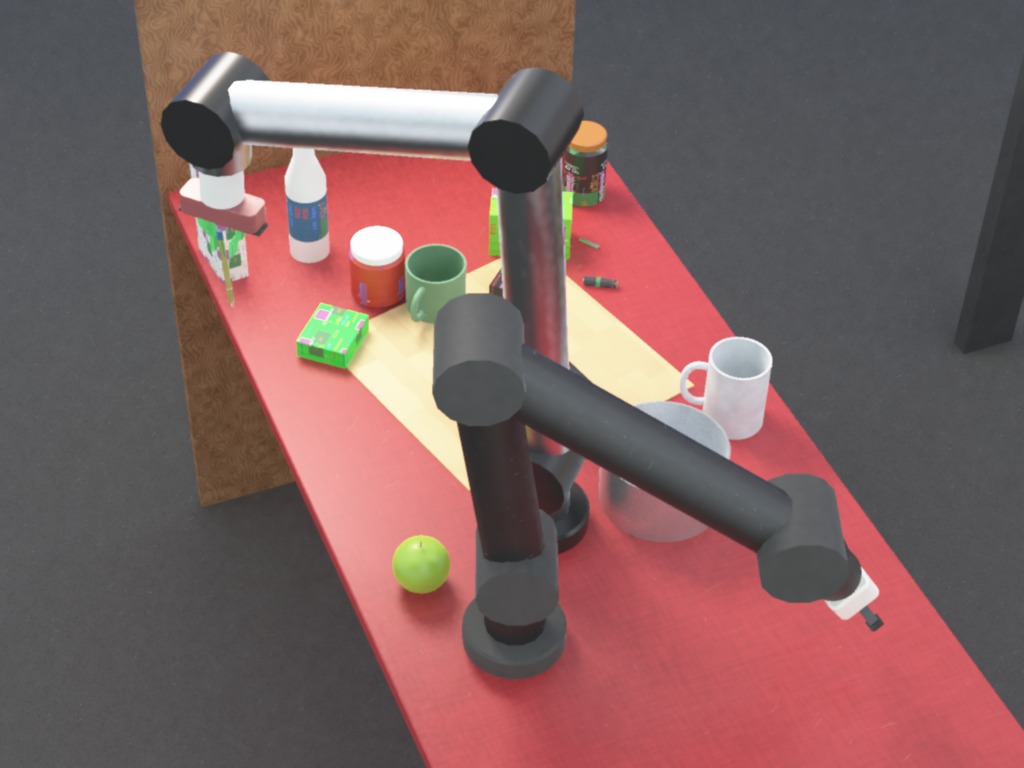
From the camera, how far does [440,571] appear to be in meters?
2.444

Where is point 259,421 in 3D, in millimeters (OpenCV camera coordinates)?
(-450, 67, 3468)

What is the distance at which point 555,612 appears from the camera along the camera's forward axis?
2416mm

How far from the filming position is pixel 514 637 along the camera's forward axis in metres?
2.367

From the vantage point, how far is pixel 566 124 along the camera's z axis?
212.7cm

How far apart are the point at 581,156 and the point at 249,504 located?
1005mm

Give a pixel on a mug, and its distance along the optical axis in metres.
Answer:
(433, 280), 2.899 metres

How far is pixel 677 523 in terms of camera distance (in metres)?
2.527

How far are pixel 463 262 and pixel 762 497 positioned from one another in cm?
84.6

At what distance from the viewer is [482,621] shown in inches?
94.63

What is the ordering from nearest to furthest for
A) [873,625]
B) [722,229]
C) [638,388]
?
1. [873,625]
2. [638,388]
3. [722,229]

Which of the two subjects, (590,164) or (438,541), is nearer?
(438,541)

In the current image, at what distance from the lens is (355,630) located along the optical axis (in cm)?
335.7

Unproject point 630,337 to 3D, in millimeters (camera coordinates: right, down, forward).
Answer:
(172, -68, 2832)

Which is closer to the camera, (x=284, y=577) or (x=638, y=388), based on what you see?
(x=638, y=388)

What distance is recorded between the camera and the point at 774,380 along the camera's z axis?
12.569 ft

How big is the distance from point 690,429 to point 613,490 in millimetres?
161

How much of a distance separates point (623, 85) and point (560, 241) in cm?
237.9

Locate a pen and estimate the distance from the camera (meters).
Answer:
(225,266), 2.472 meters
